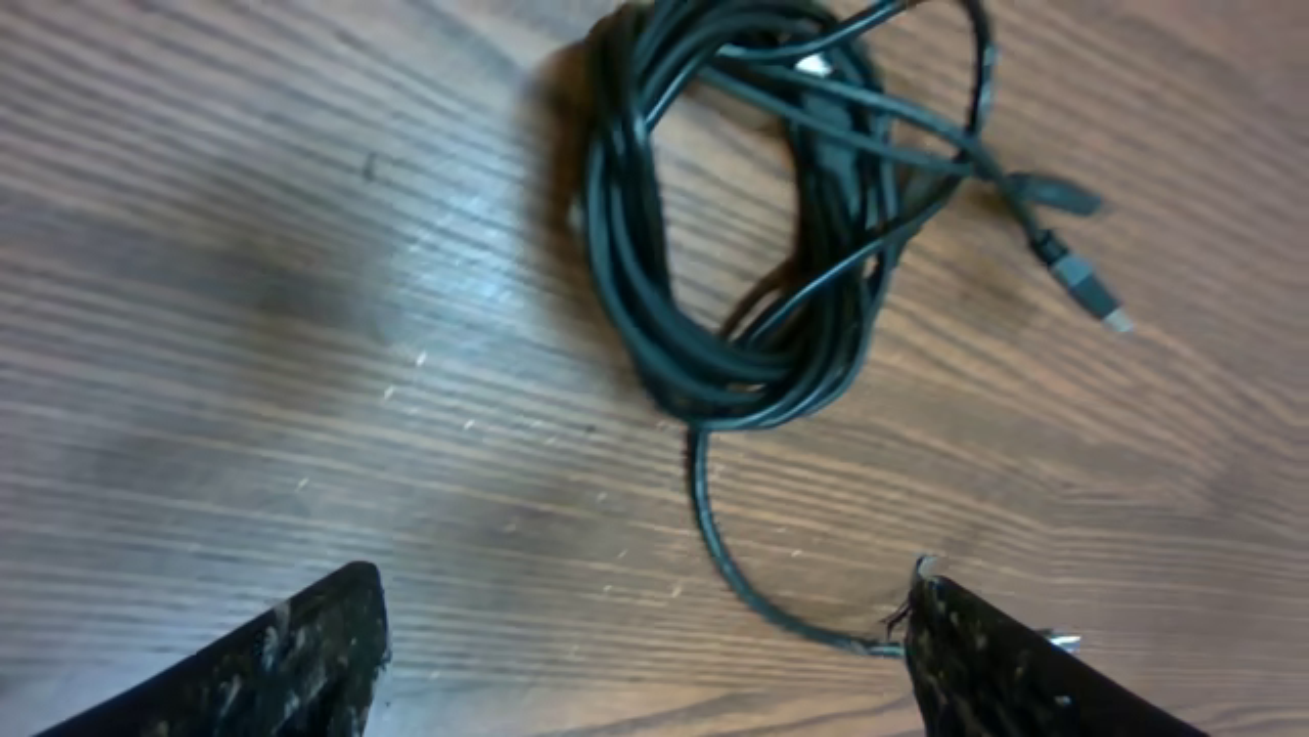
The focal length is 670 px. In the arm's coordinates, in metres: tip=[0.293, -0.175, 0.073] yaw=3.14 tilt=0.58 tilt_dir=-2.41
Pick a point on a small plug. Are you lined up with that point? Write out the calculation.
Small plug: pixel (1070, 267)
Where the gripper would land: (510, 476)
Error right in the image ≈ 0.162 m
Error up in the image ≈ 0.057 m
Image right, in the arm's axes = (cos(yaw), sin(yaw)) = (cos(3.14), sin(3.14)) = (-1.000, 0.002)
Image up, in the arm's axes = (-sin(yaw), cos(yaw)) = (-0.002, -1.000)
Move = error right × image right + error up × image up = 0.162 × (-1.000, 0.002) + 0.057 × (-0.002, -1.000) = (-0.162, -0.057) m
Goal = tip + move = (0.293, -0.175) + (-0.162, -0.057) = (0.131, -0.232) m
Length of the move = √((-0.162)² + (-0.057)²) = 0.172 m
Lined up (within 0.02 m)? 0.172 ≥ 0.02, so no
